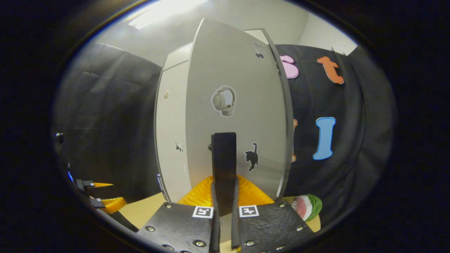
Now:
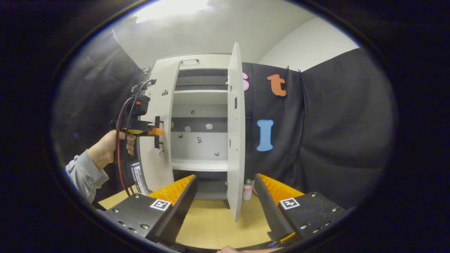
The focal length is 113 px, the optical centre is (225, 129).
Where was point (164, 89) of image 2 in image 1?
[166, 91]
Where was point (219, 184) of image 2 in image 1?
hidden
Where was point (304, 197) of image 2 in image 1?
on the gripper
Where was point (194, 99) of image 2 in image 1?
hidden
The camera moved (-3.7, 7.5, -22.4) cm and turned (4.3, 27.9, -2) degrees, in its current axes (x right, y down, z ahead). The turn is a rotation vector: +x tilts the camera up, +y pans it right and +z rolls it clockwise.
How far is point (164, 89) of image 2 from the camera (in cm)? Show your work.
Match in image 1: (166, 91)
Lens distortion: too large to triangulate
Estimated depth: about 42.3 cm
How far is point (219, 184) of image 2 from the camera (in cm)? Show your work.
Match in image 1: hidden, so can't triangulate
Estimated depth: about 75.5 cm
